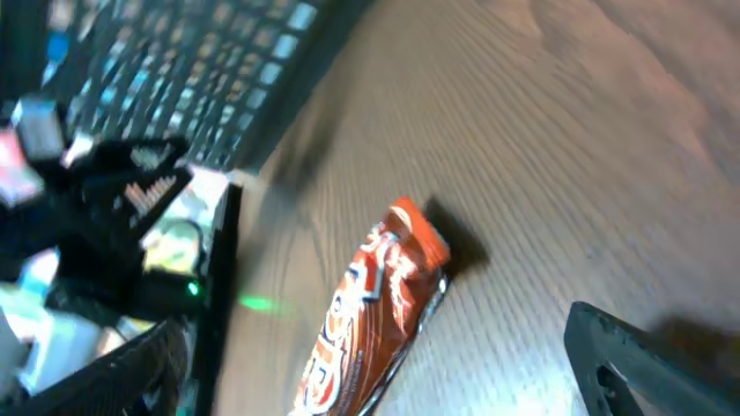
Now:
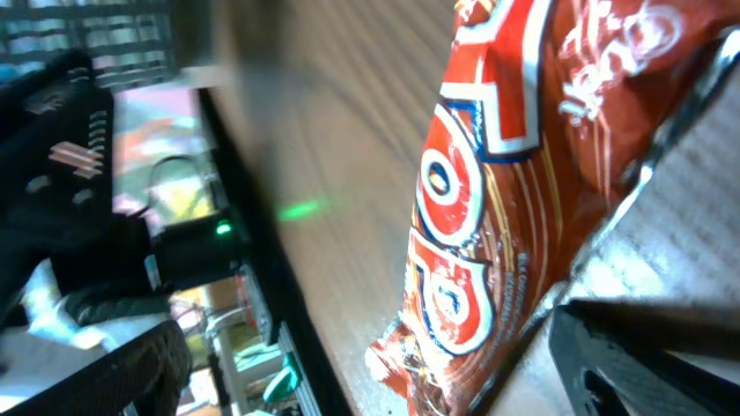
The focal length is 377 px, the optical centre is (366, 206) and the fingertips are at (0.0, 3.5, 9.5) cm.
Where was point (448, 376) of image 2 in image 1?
out of view
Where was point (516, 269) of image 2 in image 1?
[356, 359]
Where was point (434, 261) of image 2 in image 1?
[322, 350]
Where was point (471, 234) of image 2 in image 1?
[341, 334]
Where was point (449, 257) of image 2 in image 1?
[329, 347]
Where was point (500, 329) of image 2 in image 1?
[342, 400]
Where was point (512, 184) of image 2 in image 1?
[363, 312]
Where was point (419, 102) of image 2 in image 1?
[344, 264]
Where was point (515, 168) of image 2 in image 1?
[366, 305]
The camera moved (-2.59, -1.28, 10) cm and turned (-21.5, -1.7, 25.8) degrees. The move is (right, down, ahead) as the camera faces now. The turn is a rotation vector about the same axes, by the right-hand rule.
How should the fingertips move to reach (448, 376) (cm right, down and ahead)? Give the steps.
In image 1: out of view, so can't triangulate
Depth by eye ~ 11.3 cm
Right of the camera = (x - centre x) * depth / focal length = (448 - 366) * 11.3 / 377 = 2.5 cm
Down from the camera = (y - centre y) * depth / focal length = (376 - 206) * 11.3 / 377 = 5.1 cm
Offset = (right, down, depth) - fingertips = (2.5, 5.1, 11.3) - (0.0, 3.5, 9.5) = (2.5, 1.6, 1.8) cm
Between the fingers? no
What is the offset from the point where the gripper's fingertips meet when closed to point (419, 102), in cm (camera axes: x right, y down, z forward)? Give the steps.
In image 1: (344, 264)
Lens distortion: small
With the camera's turn undone = (344, 264) rotated by (21.5, 1.7, -25.8) degrees = (351, 127)
Disparity in x = 351 - 419 = -68 px
Pixels from centre = 351 - 366 = -15 px
Depth = (focal length * move right - pixels from centre * move ahead) / disparity = (377 * (-2.59) - (-15) * 10) / (-68) = (-976.43 - (-150)) / (-68) = -826.43 / (-68) = 12.2 cm
Right of the camera = (x - centre x) * depth / focal length = (419 - 366) * 12.2 / 377 = 1.7 cm
Down from the camera = (y - centre y) * depth / focal length = (102 - 206) * 12.2 / 377 = -3.4 cm
Offset = (right, down, depth) - fingertips = (1.7, -3.4, 12.2) - (0.0, 3.5, 9.5) = (1.7, -6.9, 2.7) cm
Between the fingers? no
